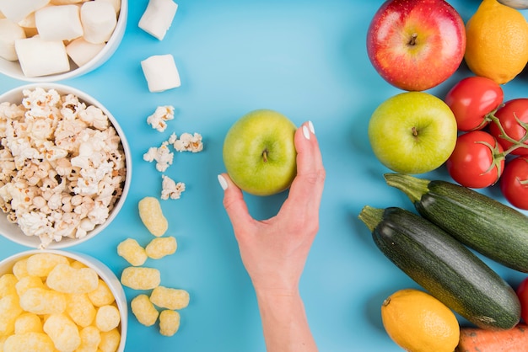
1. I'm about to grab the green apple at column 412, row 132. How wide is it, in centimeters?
7.0 cm.
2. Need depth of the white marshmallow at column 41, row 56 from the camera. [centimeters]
46.0 cm.
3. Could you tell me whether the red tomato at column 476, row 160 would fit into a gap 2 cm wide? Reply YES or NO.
NO.
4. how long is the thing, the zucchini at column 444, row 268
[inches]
6.4 in.
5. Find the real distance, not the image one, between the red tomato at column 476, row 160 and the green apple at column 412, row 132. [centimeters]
6.2 cm.
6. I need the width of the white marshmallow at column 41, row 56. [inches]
1.1 in.
